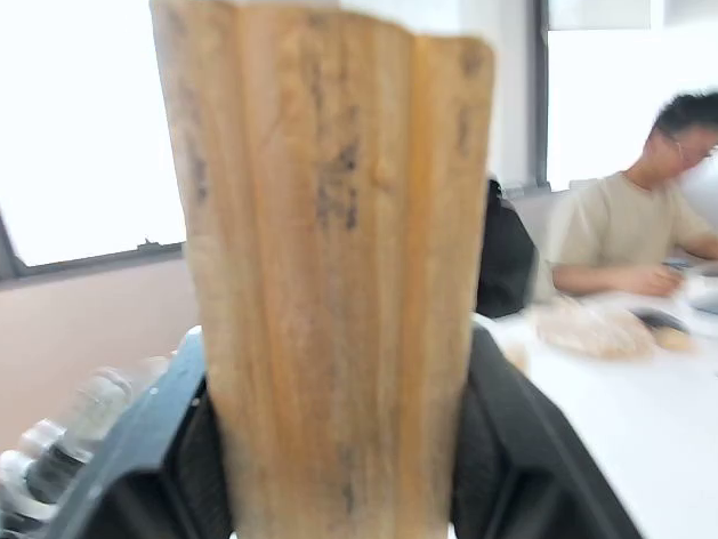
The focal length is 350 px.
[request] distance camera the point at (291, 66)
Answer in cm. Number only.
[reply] 5.0
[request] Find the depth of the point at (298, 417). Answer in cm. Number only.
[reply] 5.9
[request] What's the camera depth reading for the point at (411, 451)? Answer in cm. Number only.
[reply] 6.3
